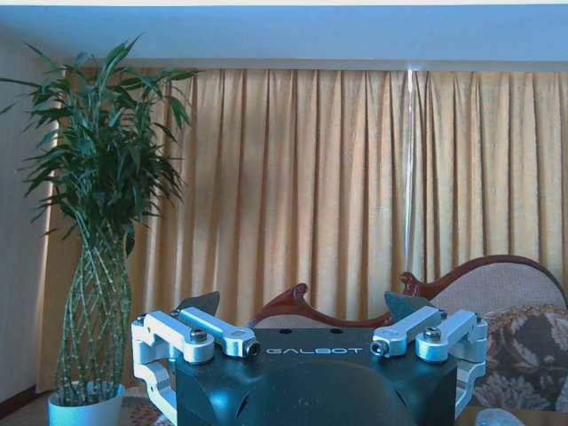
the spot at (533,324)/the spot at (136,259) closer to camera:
The spot at (533,324).
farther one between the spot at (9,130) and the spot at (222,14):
The spot at (9,130).
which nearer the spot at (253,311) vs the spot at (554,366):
The spot at (554,366).
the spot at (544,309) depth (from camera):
1.5m.
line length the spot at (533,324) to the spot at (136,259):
2.3m.
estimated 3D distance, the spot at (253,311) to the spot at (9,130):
1.9m.
